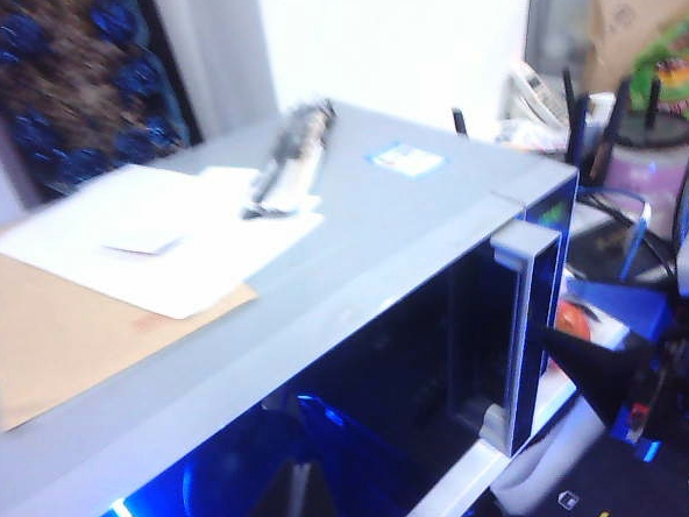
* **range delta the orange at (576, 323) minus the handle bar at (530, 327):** 18.4 cm
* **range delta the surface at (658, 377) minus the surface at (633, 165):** -48.9 cm
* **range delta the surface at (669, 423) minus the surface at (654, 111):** -54.6 cm
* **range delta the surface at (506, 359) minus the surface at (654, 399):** 11.7 cm
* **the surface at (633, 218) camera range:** 75.0 cm
